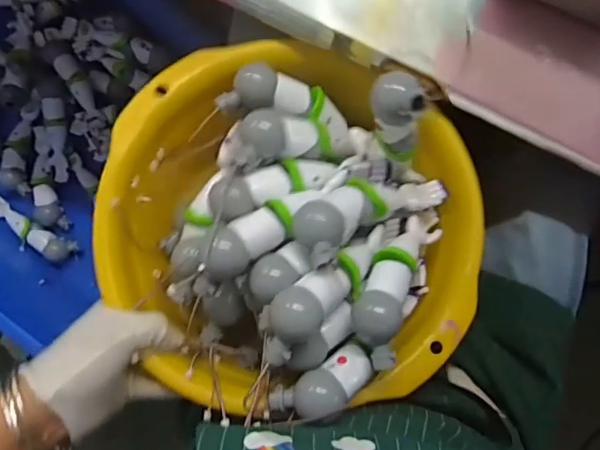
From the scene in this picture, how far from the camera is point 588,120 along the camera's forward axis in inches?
16.99

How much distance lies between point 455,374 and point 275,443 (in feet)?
0.799

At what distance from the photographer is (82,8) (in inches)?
31.95

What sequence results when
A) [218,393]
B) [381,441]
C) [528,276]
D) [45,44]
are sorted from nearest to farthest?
[381,441] → [218,393] → [528,276] → [45,44]

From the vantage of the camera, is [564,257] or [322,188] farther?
[564,257]

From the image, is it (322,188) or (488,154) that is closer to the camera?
(322,188)

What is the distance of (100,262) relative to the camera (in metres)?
0.393

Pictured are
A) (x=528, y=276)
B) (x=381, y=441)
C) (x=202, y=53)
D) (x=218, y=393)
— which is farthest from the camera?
(x=528, y=276)

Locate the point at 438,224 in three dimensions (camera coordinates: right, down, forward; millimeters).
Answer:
(122, 0, 448)

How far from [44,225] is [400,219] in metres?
0.608

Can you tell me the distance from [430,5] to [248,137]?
0.182 m

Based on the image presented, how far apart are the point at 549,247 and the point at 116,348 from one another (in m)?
0.399

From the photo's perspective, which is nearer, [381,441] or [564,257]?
[381,441]

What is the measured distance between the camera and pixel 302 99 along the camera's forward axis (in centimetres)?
43.1

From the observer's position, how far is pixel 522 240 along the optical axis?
1.615ft

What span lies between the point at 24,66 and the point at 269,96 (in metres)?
0.532

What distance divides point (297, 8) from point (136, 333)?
0.875ft

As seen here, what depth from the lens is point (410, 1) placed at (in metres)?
0.409

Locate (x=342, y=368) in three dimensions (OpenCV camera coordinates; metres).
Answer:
(0.030, 0.100, 0.361)

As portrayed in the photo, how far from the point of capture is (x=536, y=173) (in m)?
0.509

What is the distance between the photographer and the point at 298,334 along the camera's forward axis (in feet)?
1.120

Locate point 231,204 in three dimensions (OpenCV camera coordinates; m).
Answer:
(-0.050, -0.015, 0.383)

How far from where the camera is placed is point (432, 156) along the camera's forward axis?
0.440 meters
